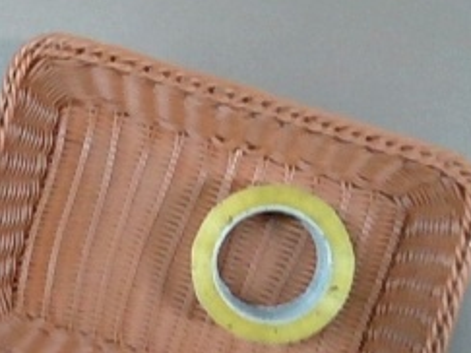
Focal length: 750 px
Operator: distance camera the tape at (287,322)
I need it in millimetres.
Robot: 532
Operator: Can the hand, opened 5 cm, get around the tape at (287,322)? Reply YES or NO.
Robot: NO
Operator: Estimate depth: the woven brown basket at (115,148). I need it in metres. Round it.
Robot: 0.58
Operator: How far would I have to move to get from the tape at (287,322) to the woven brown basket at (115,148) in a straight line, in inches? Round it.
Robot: 7
